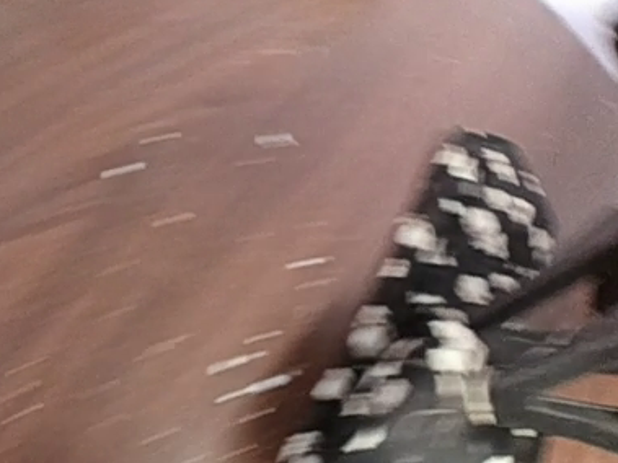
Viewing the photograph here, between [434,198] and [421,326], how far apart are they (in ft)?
0.256

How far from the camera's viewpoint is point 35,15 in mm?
202

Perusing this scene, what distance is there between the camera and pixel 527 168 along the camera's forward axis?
0.304 m

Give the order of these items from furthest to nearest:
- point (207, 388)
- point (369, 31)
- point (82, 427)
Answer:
point (369, 31)
point (207, 388)
point (82, 427)

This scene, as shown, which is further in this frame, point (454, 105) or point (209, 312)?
point (454, 105)

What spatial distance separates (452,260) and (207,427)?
12.4 cm

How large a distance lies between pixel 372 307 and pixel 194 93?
112mm

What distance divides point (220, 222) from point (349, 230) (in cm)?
5.4

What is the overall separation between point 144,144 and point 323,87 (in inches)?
3.81

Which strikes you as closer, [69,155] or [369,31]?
[69,155]

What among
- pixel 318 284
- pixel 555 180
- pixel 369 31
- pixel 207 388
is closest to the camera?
pixel 207 388

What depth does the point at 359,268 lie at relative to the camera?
21.5cm

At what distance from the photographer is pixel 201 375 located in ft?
0.547

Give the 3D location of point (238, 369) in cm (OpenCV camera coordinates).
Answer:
(-2.3, 4.5, 17.3)

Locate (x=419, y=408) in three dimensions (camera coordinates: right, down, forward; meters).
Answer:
(0.032, 0.049, 0.146)

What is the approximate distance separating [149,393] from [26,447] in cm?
4.1

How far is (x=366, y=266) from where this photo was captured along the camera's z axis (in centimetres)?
21.7

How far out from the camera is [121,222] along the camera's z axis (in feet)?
0.586

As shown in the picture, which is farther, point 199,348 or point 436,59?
point 436,59

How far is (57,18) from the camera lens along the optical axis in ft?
0.676

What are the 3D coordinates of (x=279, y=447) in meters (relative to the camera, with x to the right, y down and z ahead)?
(-0.009, 0.070, 0.167)

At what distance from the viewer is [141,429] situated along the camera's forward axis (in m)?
0.150

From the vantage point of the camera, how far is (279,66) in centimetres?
24.9
